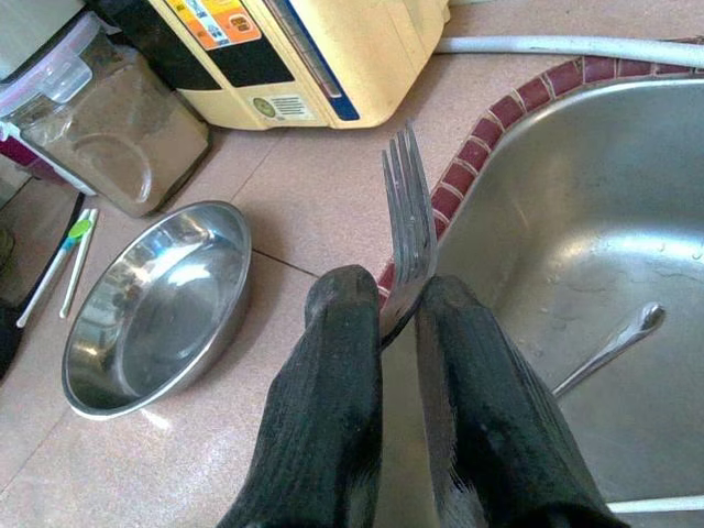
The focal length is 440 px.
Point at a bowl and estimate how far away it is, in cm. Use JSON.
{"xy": [162, 312], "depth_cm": 33.5}
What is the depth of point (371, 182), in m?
0.301
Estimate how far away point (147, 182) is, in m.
0.397
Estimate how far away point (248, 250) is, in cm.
27.5
